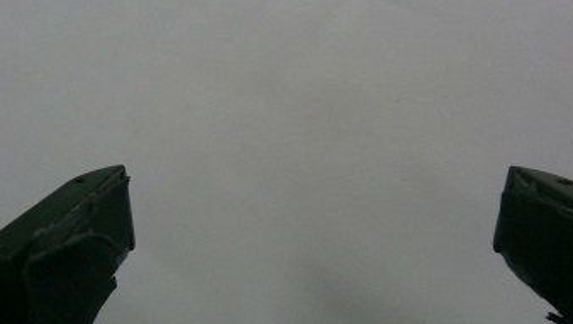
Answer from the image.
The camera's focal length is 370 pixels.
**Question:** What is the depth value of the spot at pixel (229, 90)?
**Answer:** 0.205 m.

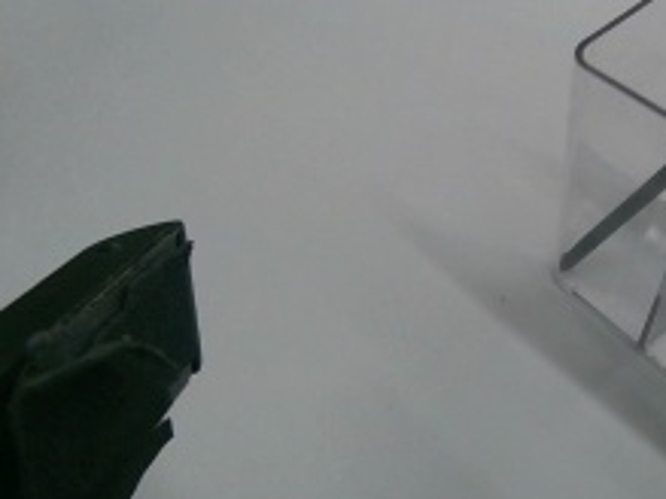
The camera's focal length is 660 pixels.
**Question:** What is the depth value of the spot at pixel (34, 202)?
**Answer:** 0.306 m.

